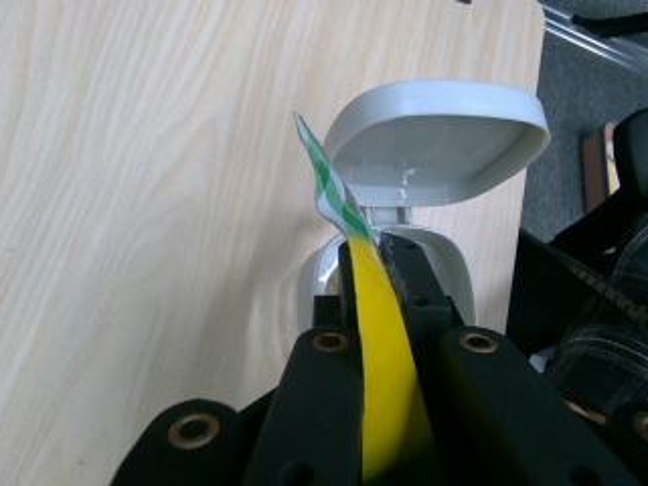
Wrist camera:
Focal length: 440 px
Input: Say the depth of the spot at x=25, y=122. Measure in centimetres.
Output: 27.2 centimeters
Input: If I'm looking through this camera, how far away is the spot at x=418, y=420, in centimetres?
Output: 6.6 centimeters
Input: Tell me the distance from the viewpoint to the spot at x=53, y=201. Measure in centimetres.
Output: 26.6 centimeters
Input: In this picture, how far from the camera is the spot at x=49, y=250, in centimetres?
Output: 26.1 centimeters
Input: Which is nearer to us in this shot, the spot at x=646, y=353 or the spot at x=442, y=173?
Output: the spot at x=442, y=173
Input: Report the depth value at the spot at x=264, y=138. Measure in centimetres.
Output: 30.1 centimeters
